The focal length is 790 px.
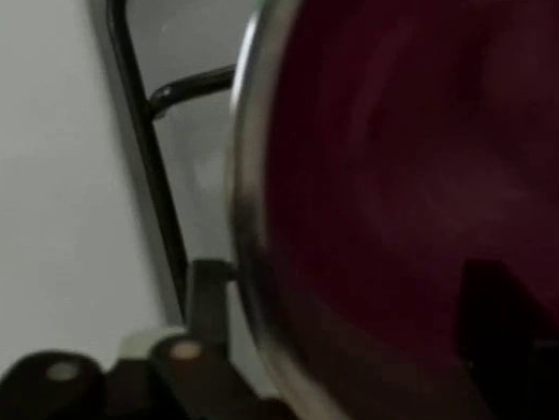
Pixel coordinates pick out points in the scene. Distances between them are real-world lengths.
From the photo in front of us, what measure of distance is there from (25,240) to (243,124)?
143 millimetres

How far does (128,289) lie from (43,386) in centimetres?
15.9

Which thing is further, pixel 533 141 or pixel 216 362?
pixel 533 141

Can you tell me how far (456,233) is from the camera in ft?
0.744

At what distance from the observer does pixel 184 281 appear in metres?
0.274

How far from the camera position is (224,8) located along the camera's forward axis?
282mm

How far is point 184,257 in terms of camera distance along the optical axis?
27.5 centimetres

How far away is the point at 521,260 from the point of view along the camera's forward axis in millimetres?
232

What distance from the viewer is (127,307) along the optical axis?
0.266m

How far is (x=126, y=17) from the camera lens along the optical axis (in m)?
0.272

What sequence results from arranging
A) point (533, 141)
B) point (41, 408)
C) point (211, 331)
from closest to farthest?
1. point (41, 408)
2. point (211, 331)
3. point (533, 141)

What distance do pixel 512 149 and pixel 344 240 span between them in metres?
0.059

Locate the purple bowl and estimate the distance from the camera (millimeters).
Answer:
[537,101], 226 millimeters

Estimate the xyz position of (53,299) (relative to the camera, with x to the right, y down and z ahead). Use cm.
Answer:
(-7.7, 3.0, 26.1)

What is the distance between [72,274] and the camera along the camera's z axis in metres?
0.262

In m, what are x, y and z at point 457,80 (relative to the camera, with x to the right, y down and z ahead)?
(0.047, -0.035, 0.217)

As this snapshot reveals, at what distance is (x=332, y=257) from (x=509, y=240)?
0.200 ft

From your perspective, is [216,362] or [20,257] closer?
[216,362]
